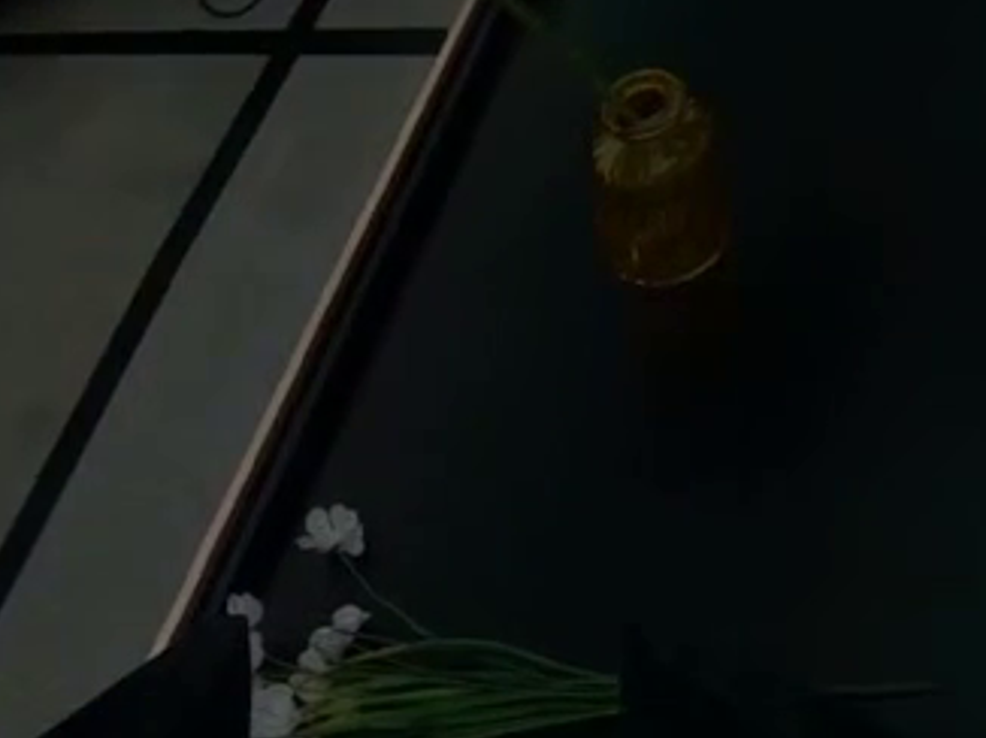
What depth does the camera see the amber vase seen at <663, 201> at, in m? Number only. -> 0.440
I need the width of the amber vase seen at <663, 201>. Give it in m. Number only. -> 0.052
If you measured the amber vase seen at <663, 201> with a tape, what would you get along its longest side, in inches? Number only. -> 4.0
